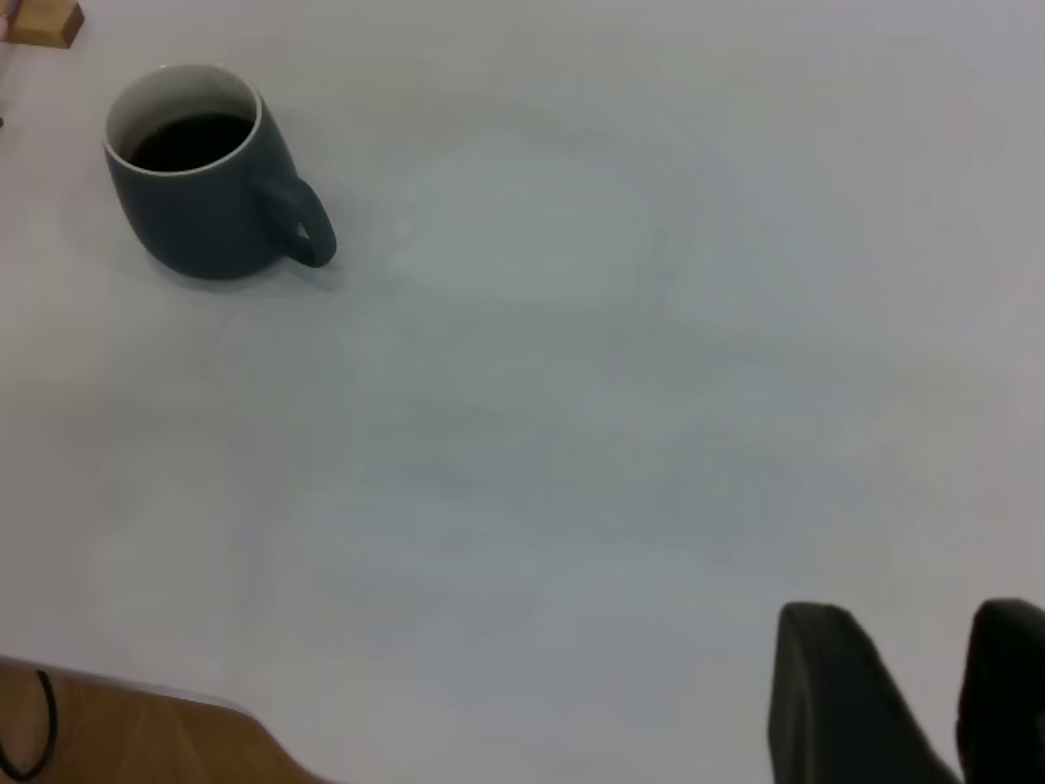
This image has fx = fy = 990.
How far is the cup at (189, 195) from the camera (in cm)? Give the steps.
Physical size ≈ 9.8 cm
Opposite edges: (132, 228), (283, 142)
Apparent size = √((283 - 132)² + (228 - 142)²) = 174 px
Distance = focal length × physical size / apparent size = 990 × 9.8 / 174 = 55.8 cm
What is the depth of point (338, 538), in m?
0.498
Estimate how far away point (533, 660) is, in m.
0.469
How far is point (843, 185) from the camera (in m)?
0.623
